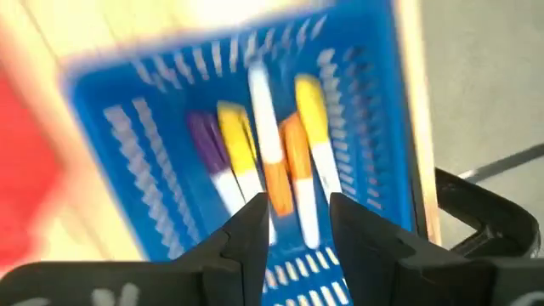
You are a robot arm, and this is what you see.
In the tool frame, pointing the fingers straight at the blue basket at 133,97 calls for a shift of 0.07 metres left and 0.04 metres up.
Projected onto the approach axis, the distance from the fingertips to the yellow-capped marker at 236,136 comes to 0.04 metres.
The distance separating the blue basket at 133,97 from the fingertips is 0.08 metres.
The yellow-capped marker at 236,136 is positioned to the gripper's left.
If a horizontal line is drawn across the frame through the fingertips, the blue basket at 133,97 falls above it.
